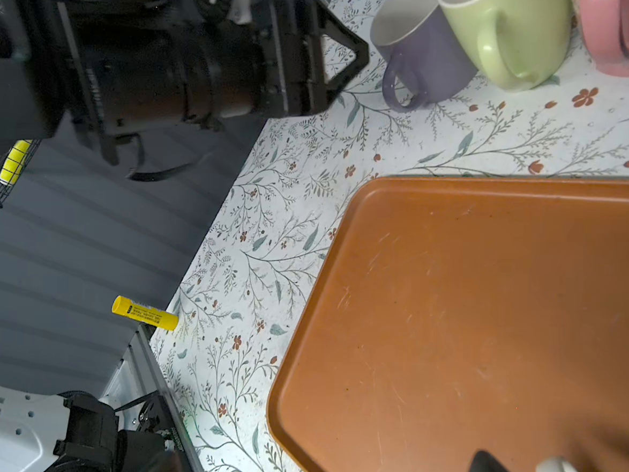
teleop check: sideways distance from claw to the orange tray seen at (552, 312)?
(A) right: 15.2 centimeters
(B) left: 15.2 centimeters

(A) right: 15.2 centimeters

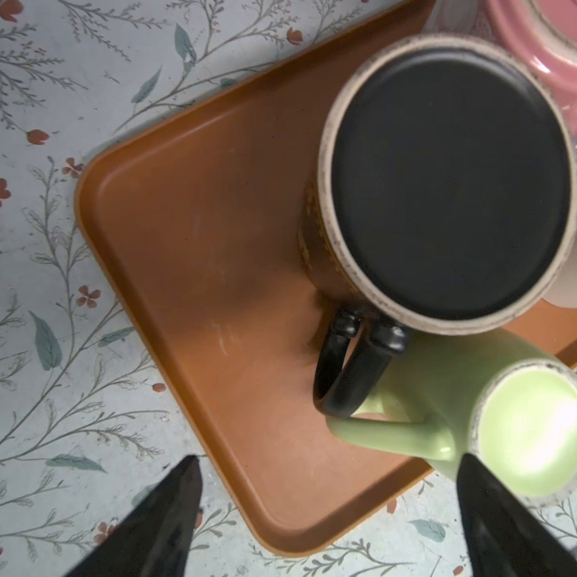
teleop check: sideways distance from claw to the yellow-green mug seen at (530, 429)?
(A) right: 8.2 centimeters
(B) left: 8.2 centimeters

(A) right: 8.2 centimeters

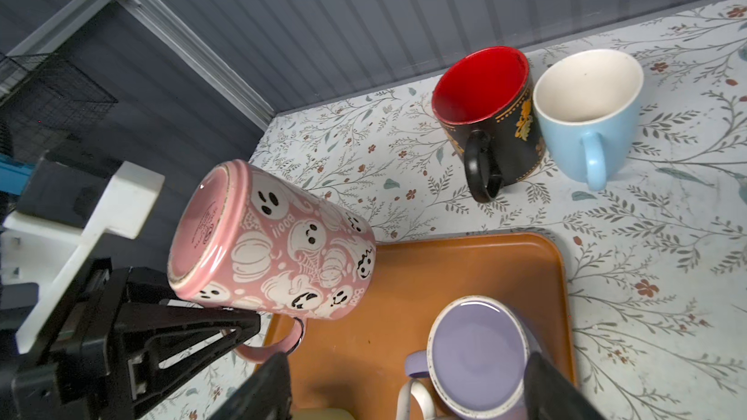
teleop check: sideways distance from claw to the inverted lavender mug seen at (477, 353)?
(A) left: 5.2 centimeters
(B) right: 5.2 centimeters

(B) right: 5.2 centimeters

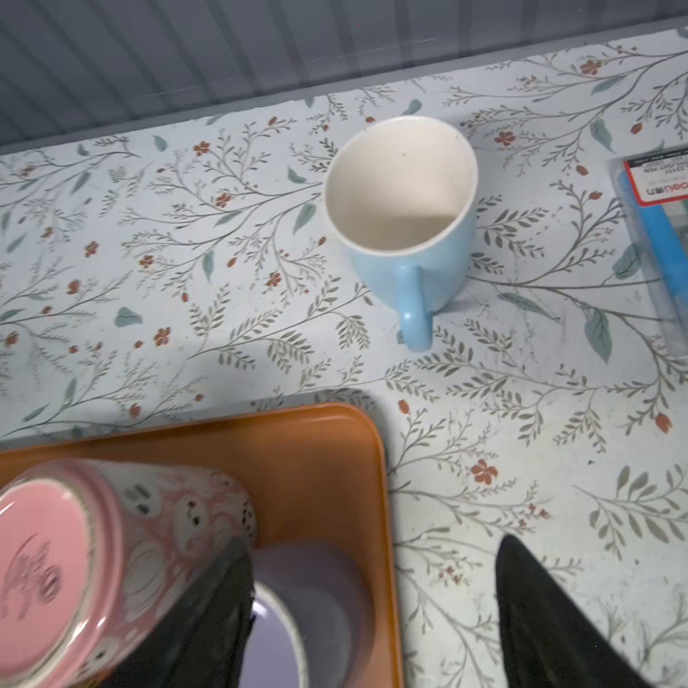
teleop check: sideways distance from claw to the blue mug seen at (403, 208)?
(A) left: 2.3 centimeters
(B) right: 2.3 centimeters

(B) right: 2.3 centimeters

